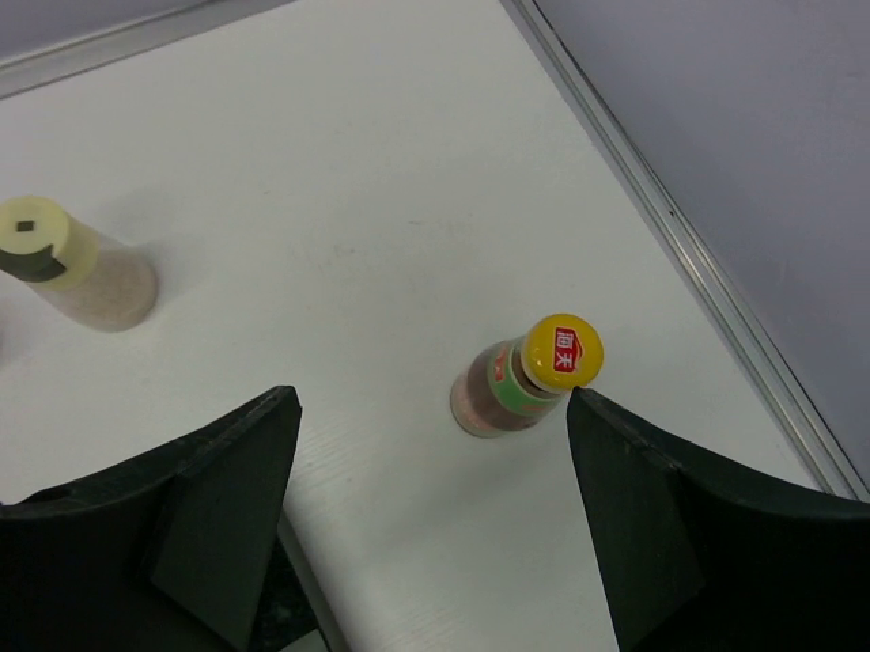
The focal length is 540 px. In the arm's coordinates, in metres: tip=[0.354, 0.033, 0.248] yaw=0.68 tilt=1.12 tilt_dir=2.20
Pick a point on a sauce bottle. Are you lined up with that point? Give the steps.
Sauce bottle: at (91, 277)
Going straight down, the gripper lands at: (403, 441)
Error right in the image ~ -0.196 m
Error up in the image ~ 0.095 m
Image right, in the arm's axes = (cos(yaw), sin(yaw)) = (cos(0.68), sin(0.68)) = (0.778, 0.629)
Image up, in the arm's axes = (-sin(yaw), cos(yaw)) = (-0.629, 0.778)
Move = error right * image right + error up * image up = -0.196 * (0.778, 0.629) + 0.095 * (-0.629, 0.778) = (-0.212, -0.049) m
New position = tip + move = (0.354, 0.033) + (-0.212, -0.049) = (0.142, -0.016) m
Distance to move = sqrt((-0.212)**2 + (-0.049)**2) = 0.218 m
Lined up (within 0.02 m)? 0.218 >= 0.02, so no
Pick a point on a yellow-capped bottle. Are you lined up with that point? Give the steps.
Yellow-capped bottle: at (524, 374)
Going straight down, the gripper lands at: (403, 441)
Error right in the image ~ 0.049 m
Error up in the image ~ 0.022 m
Image right, in the arm's axes = (cos(yaw), sin(yaw)) = (cos(0.68), sin(0.68)) = (0.778, 0.629)
Image up, in the arm's axes = (-sin(yaw), cos(yaw)) = (-0.629, 0.778)
Move = error right * image right + error up * image up = 0.049 * (0.778, 0.629) + 0.022 * (-0.629, 0.778) = (0.024, 0.048) m
New position = tip + move = (0.354, 0.033) + (0.024, 0.048) = (0.378, 0.081) m
Distance to move = sqrt(0.024**2 + 0.048**2) = 0.054 m
Lined up (within 0.02 m)? 0.054 >= 0.02, so no
